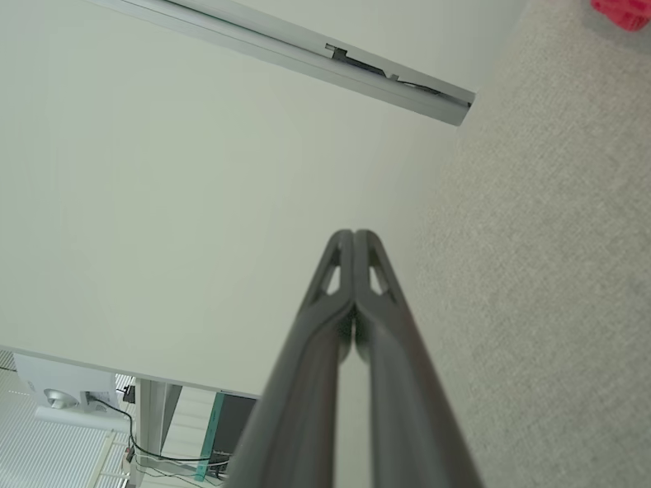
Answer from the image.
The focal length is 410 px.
Between the point at x=358, y=21 and the point at x=596, y=326, the object deeper in the scene is the point at x=358, y=21.
Out of the point at x=127, y=160 and the point at x=134, y=7, closest to the camera is the point at x=134, y=7.
From the viewpoint of this photo, the point at x=602, y=421 is 0.155 meters away.
In this image, the depth of the point at x=634, y=366 is roughly 0.146 meters.
